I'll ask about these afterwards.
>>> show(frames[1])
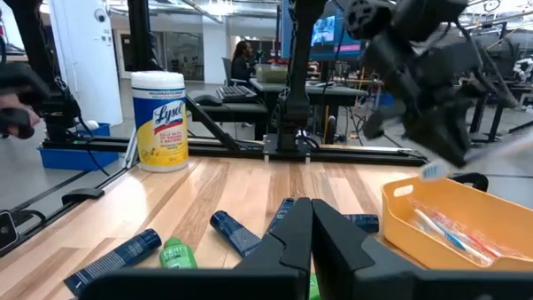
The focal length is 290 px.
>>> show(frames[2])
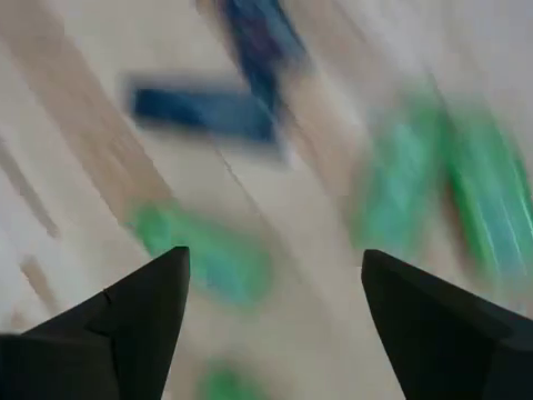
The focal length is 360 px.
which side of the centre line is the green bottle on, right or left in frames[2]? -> right
